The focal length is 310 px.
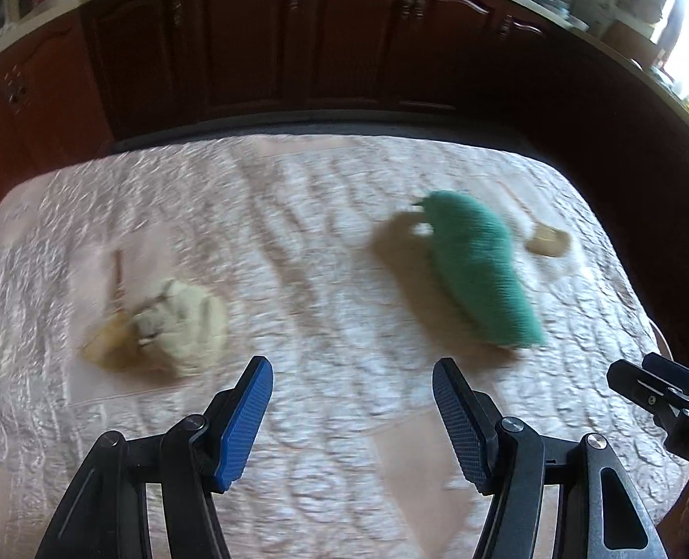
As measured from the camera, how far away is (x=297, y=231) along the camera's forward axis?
0.232m

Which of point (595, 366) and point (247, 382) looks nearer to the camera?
point (247, 382)

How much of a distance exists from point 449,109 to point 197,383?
1.512 metres

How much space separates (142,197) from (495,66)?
58.18 inches

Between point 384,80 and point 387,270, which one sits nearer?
point 387,270

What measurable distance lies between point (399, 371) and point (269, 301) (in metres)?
0.095

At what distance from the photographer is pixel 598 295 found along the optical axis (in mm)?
237

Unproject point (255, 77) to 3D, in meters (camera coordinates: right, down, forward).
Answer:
(-0.340, -0.765, 0.955)

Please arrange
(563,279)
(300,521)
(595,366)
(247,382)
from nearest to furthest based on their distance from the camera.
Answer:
(247,382) < (300,521) < (595,366) < (563,279)

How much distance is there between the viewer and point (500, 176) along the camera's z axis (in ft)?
1.003

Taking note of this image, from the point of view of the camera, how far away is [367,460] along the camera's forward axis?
0.505 feet

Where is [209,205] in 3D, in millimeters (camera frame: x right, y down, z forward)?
(-113, -62, 236)

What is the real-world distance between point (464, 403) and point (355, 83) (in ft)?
4.255

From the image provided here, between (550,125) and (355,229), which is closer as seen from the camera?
(355,229)

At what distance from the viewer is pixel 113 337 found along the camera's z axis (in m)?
0.169

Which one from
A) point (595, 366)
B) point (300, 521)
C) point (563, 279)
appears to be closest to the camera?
point (300, 521)

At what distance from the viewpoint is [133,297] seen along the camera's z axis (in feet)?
0.617

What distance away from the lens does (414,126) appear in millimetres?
1305

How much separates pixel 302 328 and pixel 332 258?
5.7 centimetres

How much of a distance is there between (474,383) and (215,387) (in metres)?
0.164

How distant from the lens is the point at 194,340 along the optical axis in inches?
6.03

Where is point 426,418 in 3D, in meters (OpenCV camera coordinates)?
(0.050, 0.084, 0.170)

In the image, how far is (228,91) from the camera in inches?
38.39
